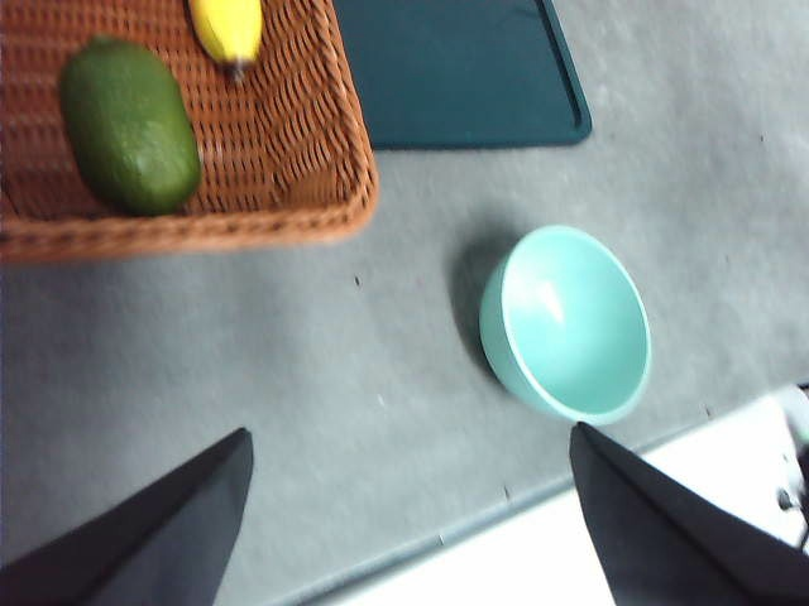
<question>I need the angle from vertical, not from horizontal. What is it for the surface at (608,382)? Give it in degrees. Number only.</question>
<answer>23</answer>
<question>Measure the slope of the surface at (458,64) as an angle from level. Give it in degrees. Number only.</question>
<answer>2</answer>
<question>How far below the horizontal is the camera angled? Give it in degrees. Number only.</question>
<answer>57</answer>
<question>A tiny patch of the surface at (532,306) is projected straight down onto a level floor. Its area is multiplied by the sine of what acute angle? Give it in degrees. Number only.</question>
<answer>90</answer>
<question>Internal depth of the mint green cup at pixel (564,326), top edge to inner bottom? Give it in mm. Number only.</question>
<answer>53</answer>
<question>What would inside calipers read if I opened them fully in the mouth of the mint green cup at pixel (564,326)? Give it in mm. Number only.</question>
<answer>115</answer>
